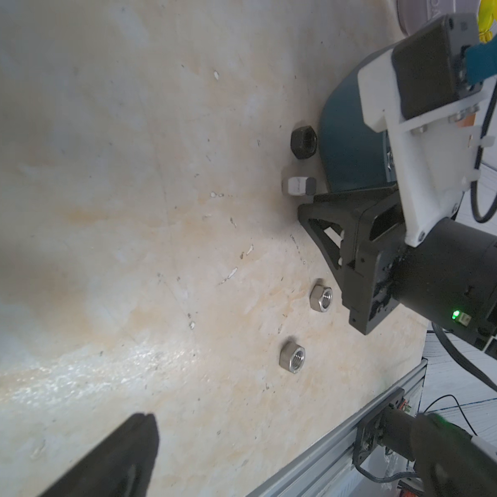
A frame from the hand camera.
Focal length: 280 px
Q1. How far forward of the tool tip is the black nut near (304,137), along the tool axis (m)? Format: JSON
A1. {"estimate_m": 0.174}

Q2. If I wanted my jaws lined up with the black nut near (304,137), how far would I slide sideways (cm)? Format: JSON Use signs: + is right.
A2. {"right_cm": 2.3}

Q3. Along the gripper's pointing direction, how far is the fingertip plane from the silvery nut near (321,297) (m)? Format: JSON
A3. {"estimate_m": 0.165}

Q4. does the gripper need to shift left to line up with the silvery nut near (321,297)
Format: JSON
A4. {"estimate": false}

